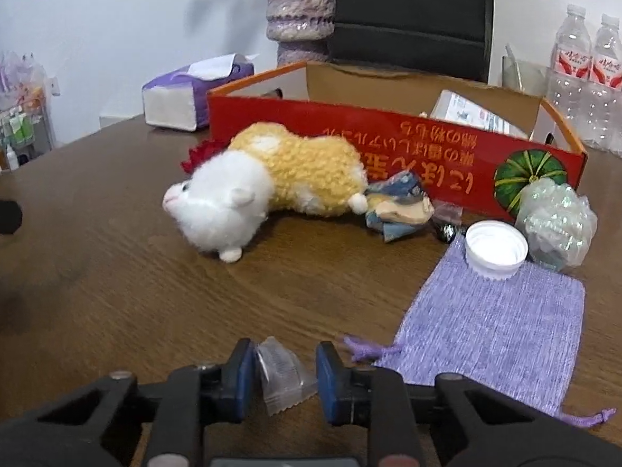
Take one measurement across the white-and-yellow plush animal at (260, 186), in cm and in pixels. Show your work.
Actual span ≈ 13.0 cm
Edge pixels: (173, 218), (356, 151)
Span in the image = √((356 − 173)² + (218 − 151)²) = 195 px
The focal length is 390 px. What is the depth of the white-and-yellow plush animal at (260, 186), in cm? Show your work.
Distance = focal length × actual span ÷ span in the image = 390 × 13.0 ÷ 195 = 26.0 cm
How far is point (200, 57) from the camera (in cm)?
89.9
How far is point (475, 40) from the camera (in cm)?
45.8
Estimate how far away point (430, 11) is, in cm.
47.8
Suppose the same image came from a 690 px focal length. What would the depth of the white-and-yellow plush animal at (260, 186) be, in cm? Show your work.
Distance = focal length × actual span ÷ span in the image = 690 × 13.0 ÷ 195 = 46.0 cm
